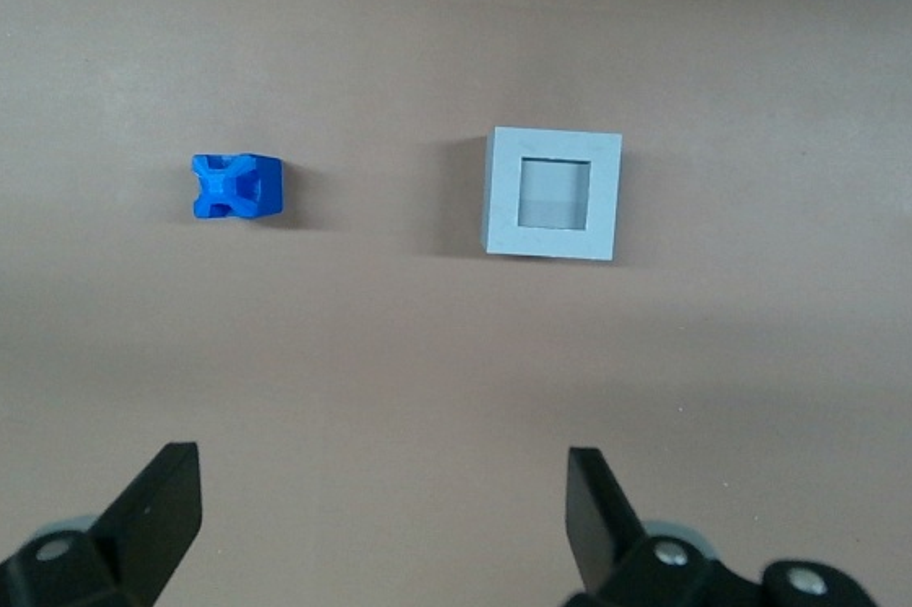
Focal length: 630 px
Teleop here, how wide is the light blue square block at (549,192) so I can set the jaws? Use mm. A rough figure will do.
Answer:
91
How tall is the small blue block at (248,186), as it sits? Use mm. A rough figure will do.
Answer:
92
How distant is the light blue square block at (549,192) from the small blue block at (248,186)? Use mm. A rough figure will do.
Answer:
215
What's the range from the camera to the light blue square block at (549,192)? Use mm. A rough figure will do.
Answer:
448
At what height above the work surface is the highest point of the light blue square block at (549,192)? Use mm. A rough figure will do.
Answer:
85
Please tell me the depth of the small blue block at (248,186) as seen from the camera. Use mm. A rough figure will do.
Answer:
450
